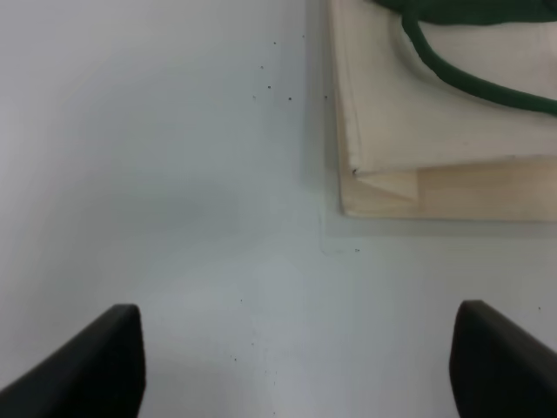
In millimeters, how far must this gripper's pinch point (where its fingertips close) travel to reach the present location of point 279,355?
262

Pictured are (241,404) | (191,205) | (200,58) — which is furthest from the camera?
(200,58)

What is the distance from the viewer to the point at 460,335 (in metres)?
0.118

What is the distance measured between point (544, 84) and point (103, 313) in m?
0.414

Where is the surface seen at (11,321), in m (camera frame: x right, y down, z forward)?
(-0.193, 0.078, 0.379)

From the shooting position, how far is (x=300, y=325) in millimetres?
387

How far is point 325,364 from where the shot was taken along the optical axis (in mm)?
374

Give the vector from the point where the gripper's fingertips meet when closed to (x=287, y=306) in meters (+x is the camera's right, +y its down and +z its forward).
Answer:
(0.000, 0.040, 0.271)

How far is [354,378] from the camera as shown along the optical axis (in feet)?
1.212

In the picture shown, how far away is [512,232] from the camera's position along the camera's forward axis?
43.5 centimetres

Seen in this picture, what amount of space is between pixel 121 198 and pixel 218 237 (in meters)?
0.087

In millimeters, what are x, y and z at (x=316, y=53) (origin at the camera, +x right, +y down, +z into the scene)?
(33, -158, 529)

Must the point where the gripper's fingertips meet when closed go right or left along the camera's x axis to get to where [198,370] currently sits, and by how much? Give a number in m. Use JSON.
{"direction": "left", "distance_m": 0.062}

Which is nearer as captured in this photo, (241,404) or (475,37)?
(241,404)

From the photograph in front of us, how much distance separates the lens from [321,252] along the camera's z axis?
418 millimetres

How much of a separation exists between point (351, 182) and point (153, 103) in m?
0.202

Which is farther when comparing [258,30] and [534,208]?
[258,30]

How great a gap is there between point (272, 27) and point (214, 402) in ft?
1.220

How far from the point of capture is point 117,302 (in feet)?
1.280

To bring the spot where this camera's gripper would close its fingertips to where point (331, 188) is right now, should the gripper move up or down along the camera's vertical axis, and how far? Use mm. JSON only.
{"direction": "up", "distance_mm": 50}

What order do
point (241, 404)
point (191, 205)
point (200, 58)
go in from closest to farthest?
1. point (241, 404)
2. point (191, 205)
3. point (200, 58)

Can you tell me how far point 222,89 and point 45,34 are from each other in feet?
0.621

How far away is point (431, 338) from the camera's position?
387mm

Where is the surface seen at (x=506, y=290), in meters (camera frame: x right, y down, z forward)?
(0.171, 0.060, 0.408)

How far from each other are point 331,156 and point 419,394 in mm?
207

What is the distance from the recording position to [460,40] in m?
0.497
